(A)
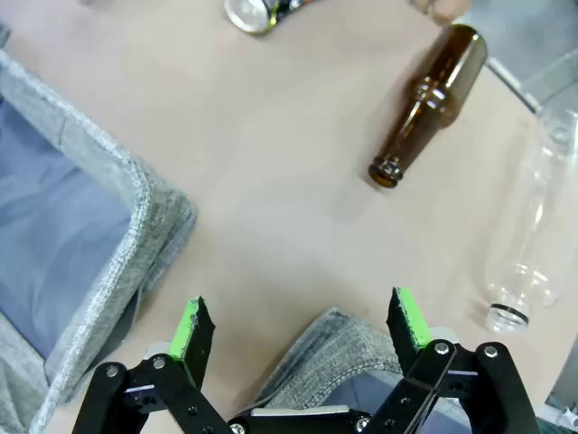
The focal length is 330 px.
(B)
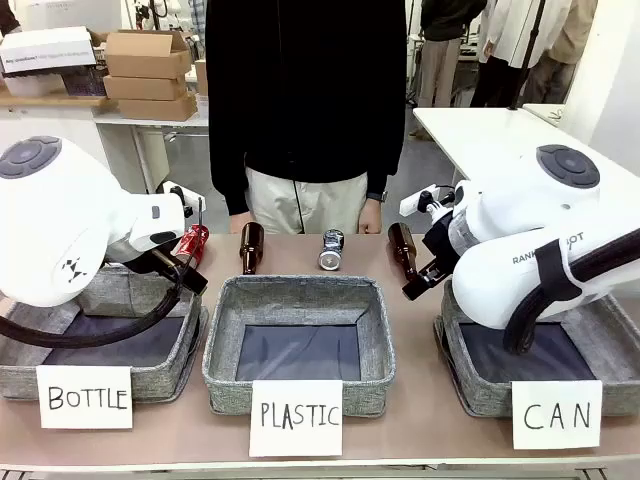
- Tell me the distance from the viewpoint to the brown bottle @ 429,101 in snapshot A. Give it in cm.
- Approximately 25.2cm.
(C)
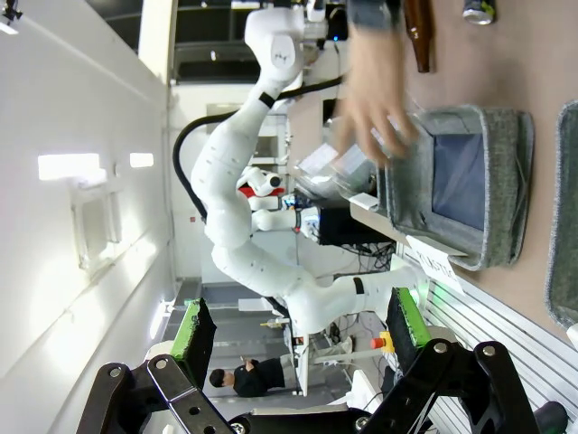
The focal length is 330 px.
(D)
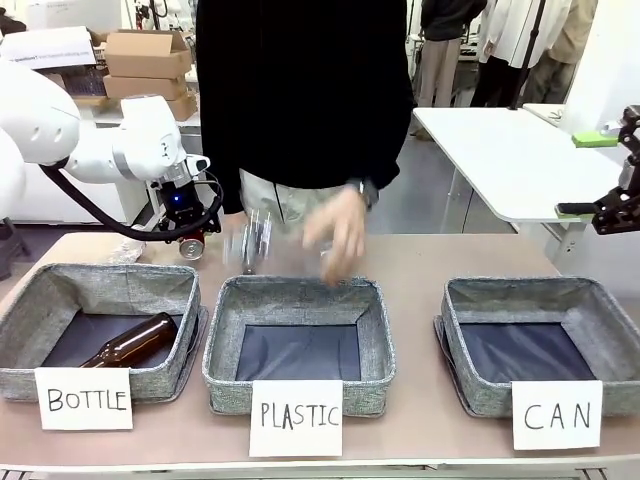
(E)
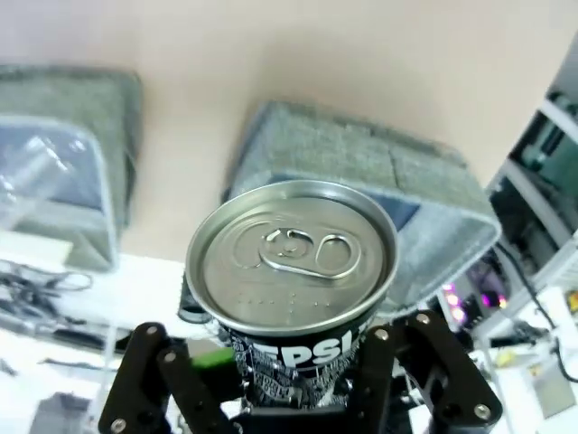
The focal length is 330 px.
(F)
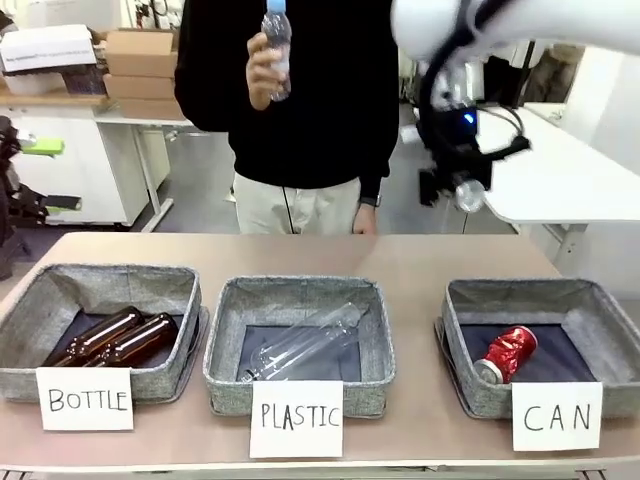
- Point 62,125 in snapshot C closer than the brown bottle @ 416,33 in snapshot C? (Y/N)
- N.
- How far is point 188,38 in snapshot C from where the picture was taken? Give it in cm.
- Approximately 467.8cm.
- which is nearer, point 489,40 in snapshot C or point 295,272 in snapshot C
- Point 489,40 in snapshot C.
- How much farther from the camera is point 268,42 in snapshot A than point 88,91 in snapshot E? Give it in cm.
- 4.1cm.
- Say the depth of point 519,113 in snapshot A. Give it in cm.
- Approximately 29.9cm.
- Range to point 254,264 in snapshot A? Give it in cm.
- Approximately 23.9cm.
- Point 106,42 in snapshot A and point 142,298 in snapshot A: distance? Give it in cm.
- Approximately 23.3cm.
